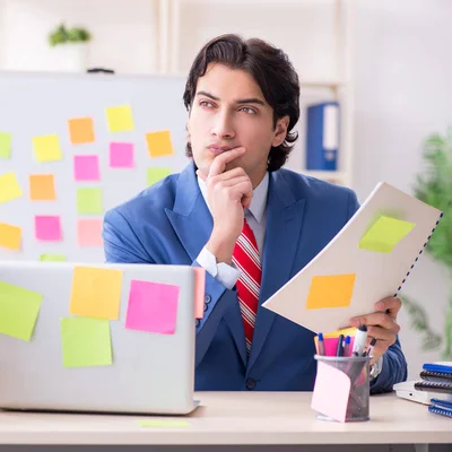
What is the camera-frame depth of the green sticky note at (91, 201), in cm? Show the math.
Edge pixels: (89, 187), (89, 214)
Real size parallel to the image plane ≈ 10.1 cm
Apparent size = 214 − 187 = 27 px
Focal length ≈ 1600 px
Distance = focal length × real size ÷ apparent size = 1600 × 10.1 ÷ 27 = 598.5 cm
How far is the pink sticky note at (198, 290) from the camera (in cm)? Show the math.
Edge pixels: (199, 266), (200, 319)
Real size parallel to the image plane ≈ 7.8 cm
Apparent size = √((200 − 199)² + (319 − 266)²) = 53 px
Distance = focal length × real size ÷ apparent size = 1600 × 7.8 ÷ 53 = 235.5 cm
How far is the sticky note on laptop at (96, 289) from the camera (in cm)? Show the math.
Edge pixels: (95, 266), (95, 318)
Real size parallel to the image plane ≈ 7.6 cm
Apparent size = 318 − 266 = 52 px
Distance = focal length × real size ÷ apparent size = 1600 × 7.6 ÷ 52 = 233.8 cm
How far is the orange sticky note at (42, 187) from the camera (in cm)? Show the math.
Edge pixels: (29, 187), (54, 187)
Real size parallel to the image plane ≈ 9.4 cm
Apparent size = 54 − 29 = 25 px
Distance = focal length × real size ÷ apparent size = 1600 × 9.4 ÷ 25 = 601.6 cm
